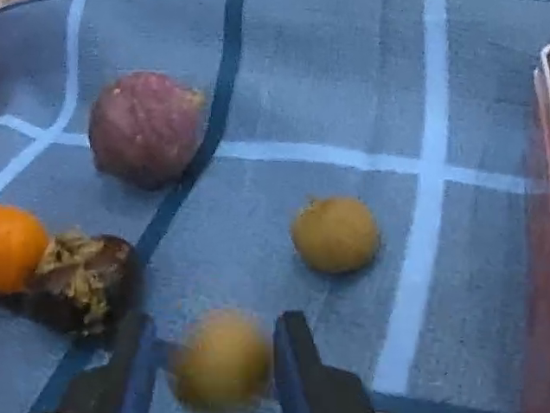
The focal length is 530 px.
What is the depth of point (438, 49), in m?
0.223
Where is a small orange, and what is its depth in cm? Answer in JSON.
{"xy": [4, 241], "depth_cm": 19.2}
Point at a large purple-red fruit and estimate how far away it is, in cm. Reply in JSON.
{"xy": [143, 120], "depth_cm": 21.2}
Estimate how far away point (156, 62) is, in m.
0.284
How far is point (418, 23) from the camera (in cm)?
22.6
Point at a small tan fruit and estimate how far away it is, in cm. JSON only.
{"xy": [335, 237], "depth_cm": 16.7}
